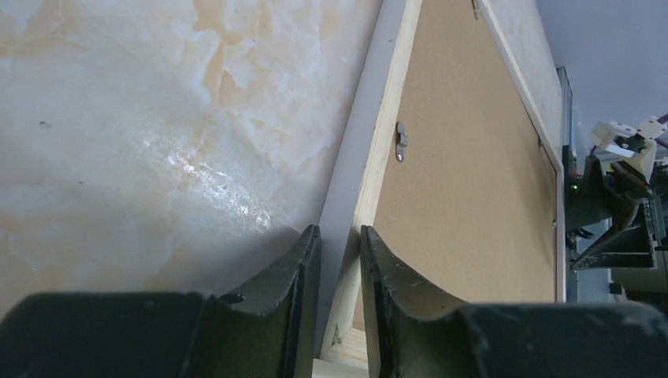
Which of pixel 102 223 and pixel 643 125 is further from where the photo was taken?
pixel 643 125

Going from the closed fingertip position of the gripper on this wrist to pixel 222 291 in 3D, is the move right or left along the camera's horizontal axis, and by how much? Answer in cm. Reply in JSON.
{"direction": "left", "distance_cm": 4.2}

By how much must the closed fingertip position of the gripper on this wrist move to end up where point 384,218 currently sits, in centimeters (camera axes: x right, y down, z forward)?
(2.4, -0.3, 3.5)

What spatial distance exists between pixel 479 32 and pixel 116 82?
335mm

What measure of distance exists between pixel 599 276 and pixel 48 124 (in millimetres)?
981

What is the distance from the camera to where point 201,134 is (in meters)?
0.121

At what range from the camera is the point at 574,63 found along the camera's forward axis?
725 mm

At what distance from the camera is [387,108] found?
17.7 cm

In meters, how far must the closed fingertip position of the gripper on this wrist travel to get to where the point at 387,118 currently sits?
0.067

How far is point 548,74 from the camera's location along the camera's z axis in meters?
0.613

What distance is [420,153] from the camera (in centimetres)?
21.9

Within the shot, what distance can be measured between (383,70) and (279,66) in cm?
6.2

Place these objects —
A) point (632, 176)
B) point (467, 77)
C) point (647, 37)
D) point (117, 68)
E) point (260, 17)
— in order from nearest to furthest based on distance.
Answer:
point (117, 68) → point (260, 17) → point (467, 77) → point (632, 176) → point (647, 37)

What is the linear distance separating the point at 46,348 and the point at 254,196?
106mm

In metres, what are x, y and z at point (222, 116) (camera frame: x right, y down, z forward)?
(-0.044, -0.028, 0.129)

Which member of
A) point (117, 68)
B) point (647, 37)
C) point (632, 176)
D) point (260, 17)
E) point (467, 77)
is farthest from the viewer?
point (647, 37)

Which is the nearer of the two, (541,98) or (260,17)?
(260,17)

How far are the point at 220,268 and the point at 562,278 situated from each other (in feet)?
1.645

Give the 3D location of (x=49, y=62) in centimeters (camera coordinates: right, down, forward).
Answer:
(-7.9, -3.5, 9.2)

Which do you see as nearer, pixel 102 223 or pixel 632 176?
pixel 102 223

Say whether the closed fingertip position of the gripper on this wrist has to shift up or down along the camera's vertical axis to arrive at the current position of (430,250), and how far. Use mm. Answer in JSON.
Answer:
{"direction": "down", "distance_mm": 20}

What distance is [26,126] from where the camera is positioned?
0.286 ft

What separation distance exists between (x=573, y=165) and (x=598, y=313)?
752mm

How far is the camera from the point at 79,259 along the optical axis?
0.092 metres

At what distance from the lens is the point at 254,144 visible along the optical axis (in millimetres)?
138

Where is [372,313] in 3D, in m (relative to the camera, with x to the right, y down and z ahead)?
(0.009, 0.034, 0.092)

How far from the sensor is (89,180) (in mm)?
96
